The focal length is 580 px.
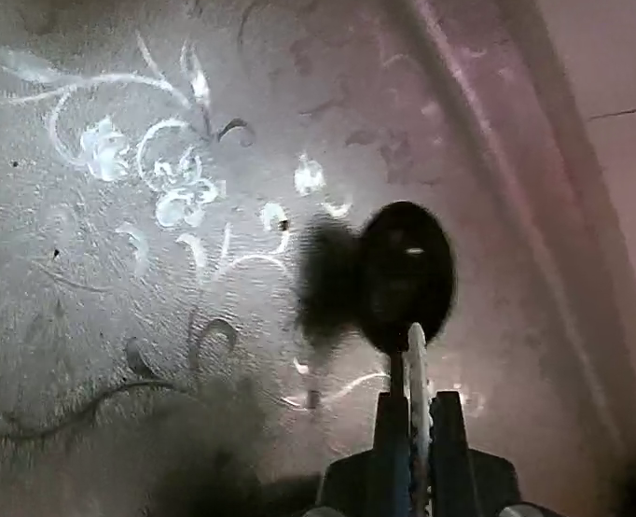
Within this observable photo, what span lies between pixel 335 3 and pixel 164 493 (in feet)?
0.551

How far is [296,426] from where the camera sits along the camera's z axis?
165mm

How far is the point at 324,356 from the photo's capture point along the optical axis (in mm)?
178

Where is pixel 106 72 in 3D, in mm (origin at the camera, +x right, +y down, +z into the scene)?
(-53, -45, 128)

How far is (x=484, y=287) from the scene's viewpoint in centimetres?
25.8

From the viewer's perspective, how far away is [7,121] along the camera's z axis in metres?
0.109

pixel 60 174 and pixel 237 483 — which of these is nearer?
pixel 60 174

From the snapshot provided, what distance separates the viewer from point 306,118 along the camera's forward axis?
0.593 ft

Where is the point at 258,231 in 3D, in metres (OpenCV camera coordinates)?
(-0.017, -0.007, 0.162)

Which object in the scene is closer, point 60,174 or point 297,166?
point 60,174

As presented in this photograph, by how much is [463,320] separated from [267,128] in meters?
0.125

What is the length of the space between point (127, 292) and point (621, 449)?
44.2 cm

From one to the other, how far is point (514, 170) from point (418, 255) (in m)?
0.126

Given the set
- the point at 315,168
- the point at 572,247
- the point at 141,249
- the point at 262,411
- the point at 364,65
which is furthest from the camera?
the point at 572,247

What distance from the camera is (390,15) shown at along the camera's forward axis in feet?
0.717

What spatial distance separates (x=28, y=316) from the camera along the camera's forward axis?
0.111 metres

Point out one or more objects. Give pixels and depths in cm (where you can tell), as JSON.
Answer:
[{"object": "white rice paddle", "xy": [418, 382]}, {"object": "black spoon", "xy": [408, 274], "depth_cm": 17.5}]

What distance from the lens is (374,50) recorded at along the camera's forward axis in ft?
0.686
